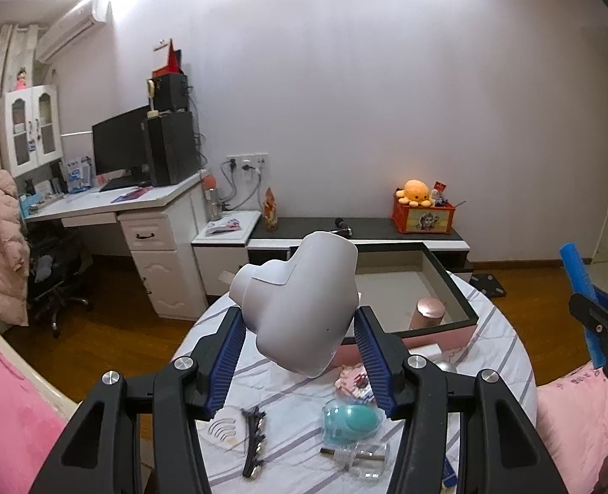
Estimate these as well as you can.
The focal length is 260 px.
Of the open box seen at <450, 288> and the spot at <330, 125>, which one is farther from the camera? The spot at <330, 125>.
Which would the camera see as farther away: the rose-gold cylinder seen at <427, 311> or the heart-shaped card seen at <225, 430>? The rose-gold cylinder.
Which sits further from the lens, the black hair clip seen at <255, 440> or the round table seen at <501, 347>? The round table.
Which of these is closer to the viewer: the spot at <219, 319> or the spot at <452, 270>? The spot at <219, 319>.
